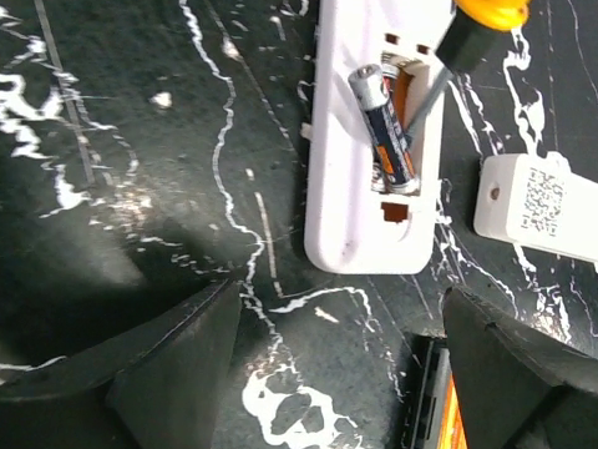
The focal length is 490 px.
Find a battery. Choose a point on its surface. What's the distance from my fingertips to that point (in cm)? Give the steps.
Where the fingertips would meet: pixel (338, 296), depth ≈ 14.9 cm
Battery: pixel (365, 81), depth ≈ 13.9 cm
Ahead = object depth - fingertip depth = 13.9 - 14.9 = -1.0 cm
Right of the fingertips ≈ 0.8 cm
Down from the fingertips ≈ -6.2 cm
Distance = sqrt(ahead^2 + right^2 + down^2) = sqrt((-1.0)^2 + 0.8^2 + (-6.2)^2) = 6.3 cm
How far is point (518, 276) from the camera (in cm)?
23.2
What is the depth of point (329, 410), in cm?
17.7
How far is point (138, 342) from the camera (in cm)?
9.3
